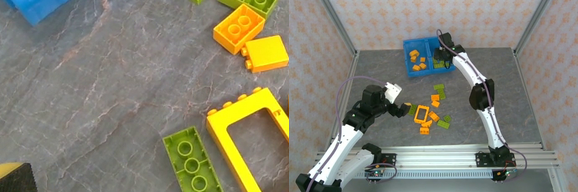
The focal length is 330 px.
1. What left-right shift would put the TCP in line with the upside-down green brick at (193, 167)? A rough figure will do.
1 mm left
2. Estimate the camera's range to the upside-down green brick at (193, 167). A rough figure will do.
287 mm
